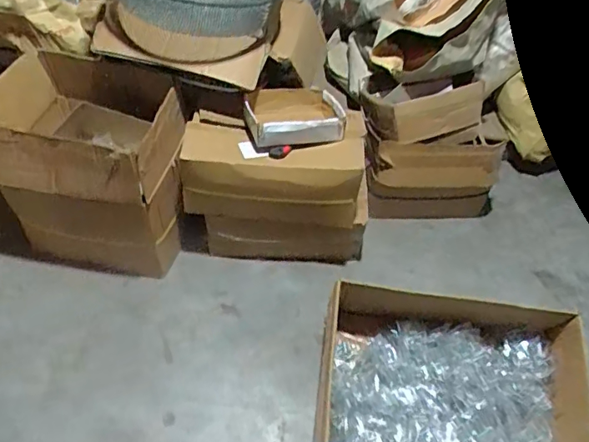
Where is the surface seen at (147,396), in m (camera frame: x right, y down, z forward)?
(-0.342, 0.408, 1.192)

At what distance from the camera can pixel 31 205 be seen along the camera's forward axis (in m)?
1.212

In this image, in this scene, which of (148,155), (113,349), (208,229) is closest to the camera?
(148,155)

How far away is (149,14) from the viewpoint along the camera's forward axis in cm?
112.3

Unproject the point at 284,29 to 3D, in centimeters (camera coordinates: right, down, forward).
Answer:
(-2.5, -46.4, 124.3)

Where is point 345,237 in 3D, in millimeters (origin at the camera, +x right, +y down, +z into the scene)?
(138, 44, 1384)

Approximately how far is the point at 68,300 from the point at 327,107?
2.741ft

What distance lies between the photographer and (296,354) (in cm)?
129.8

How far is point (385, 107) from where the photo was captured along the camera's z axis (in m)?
1.374

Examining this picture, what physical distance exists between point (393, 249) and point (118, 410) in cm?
86.2

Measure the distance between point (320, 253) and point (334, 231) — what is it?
96 millimetres

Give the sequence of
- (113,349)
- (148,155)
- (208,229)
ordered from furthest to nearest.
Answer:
(208,229)
(113,349)
(148,155)

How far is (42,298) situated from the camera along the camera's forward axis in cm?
131.9

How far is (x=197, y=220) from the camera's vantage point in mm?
1342

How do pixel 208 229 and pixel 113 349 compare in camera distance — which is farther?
pixel 208 229

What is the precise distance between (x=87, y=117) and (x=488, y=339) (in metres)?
1.141

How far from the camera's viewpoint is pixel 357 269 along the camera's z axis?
1.480 meters

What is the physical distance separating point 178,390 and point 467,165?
3.213 feet

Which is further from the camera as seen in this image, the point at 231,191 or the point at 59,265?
the point at 59,265

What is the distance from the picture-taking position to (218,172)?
3.907 ft

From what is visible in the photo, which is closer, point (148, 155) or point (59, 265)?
point (148, 155)

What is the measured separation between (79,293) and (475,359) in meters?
1.016

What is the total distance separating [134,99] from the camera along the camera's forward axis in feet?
4.275
